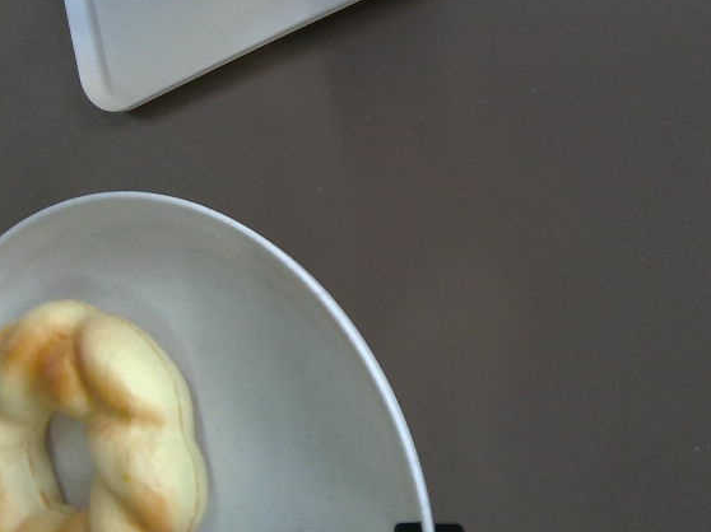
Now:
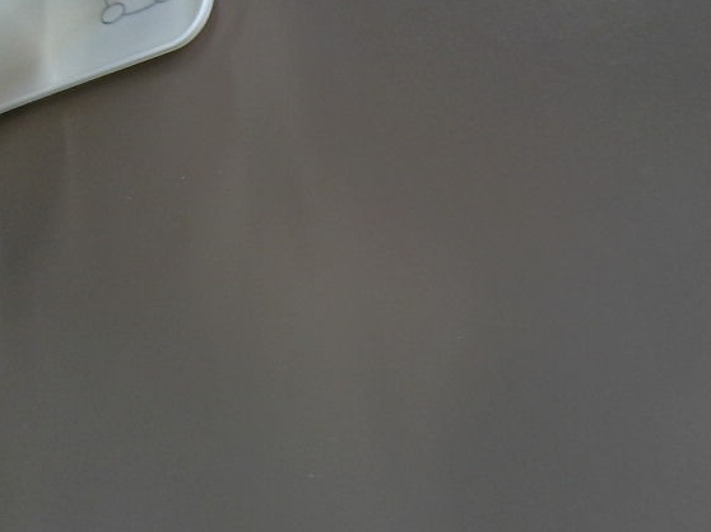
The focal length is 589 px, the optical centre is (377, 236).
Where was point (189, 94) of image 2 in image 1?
[485, 2]
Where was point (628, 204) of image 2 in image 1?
out of view
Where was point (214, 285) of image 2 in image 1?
[533, 226]
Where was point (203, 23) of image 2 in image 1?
out of view
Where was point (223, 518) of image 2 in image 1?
[561, 507]
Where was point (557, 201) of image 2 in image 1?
out of view
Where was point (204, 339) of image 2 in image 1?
[522, 291]
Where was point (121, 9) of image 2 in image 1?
out of view
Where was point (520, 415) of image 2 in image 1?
out of view
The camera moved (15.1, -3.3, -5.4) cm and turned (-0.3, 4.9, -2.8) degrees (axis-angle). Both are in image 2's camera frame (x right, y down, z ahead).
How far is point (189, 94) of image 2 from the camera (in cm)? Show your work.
Match in image 1: (485, 2)
Lens distortion: small
Without the rotation = (485, 2) rotated by (0.3, -4.9, 2.8) degrees = (445, 6)
Parallax in x = 445 - 189 = 256 px
Pixels from centre = 445 - 377 = 68 px
Depth = (focal length · move right - pixels from centre · move ahead) / parallax = (589 · 15.1 - 68 · (-5.4)) / 256 = (8893.9 - (-367.2)) / 256 = 9261.1 / 256 = 36.2 cm
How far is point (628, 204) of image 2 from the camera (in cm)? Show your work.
Match in image 1: out of view, so can't triangulate
Depth ≈ 28.3 cm
